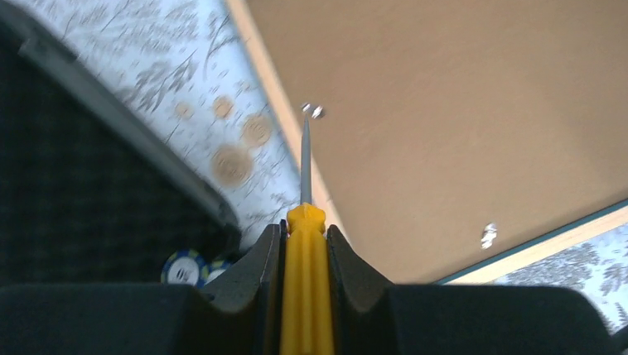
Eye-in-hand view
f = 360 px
**What distance is the spot at pixel (313, 225) from the camera at? (in cm)**
12.6 cm.

**What is the depth value of the spot at pixel (139, 120)? (in cm)**
22.8 cm.

**Estimate how far from the lens the spot at pixel (237, 20) is. (in cm)**
32.6 cm.

**Does the spot at pixel (55, 230) appear closer to the camera than the spot at pixel (308, 16) in this picture? Reply YES or NO.**
YES.

**The spot at pixel (198, 1) or the spot at pixel (208, 280), which one's closer?**
The spot at pixel (208, 280).

**How much distance lies between the spot at pixel (208, 280) and the spot at pixel (313, 225), point to point? (in cm)**
17.6 cm.

